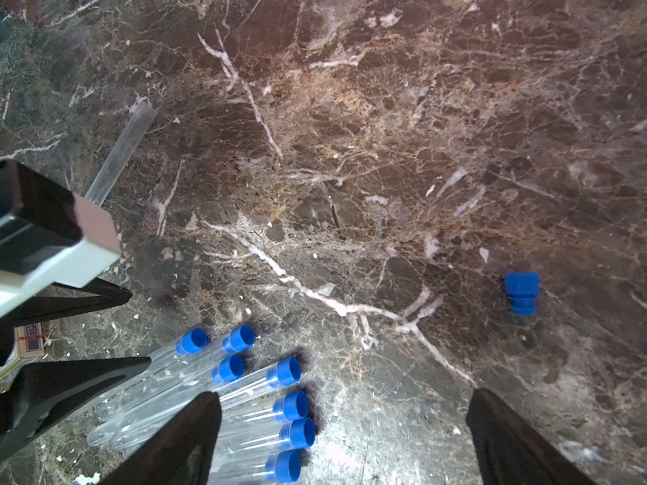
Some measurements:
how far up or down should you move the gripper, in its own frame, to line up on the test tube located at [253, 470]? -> The gripper should go 12.6 cm down.
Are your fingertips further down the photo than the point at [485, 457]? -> No.
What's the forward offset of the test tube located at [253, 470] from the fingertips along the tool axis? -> 4.2 cm in the pointing direction.
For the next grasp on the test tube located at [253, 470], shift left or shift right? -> Left for the test tube located at [253, 470].
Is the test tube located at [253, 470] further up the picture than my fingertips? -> No.
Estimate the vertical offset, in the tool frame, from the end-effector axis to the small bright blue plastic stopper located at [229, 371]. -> Move 6.9 cm down.
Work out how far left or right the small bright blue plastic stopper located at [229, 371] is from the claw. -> 7.9 cm left or so.
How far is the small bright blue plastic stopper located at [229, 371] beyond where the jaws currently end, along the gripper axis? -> Around 7.2 cm to go.
